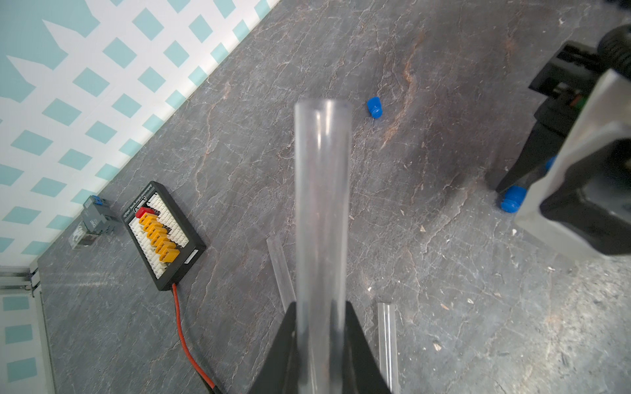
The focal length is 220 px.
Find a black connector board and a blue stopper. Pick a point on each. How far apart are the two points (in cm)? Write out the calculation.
Black connector board: pixel (154, 199), depth ≈ 31.6 cm
Blue stopper: pixel (516, 193), depth ≈ 19.9 cm
Difference across the image ≈ 41.4 cm
Depth difference = 31.6 - 19.9 = 11.7 cm
Total distance = √(difference across the image² + depth difference²) = √(41.4² + 11.7²) = 43.0 cm
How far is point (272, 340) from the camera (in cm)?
22.8
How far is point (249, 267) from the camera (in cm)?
26.0
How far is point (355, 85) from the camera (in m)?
0.300
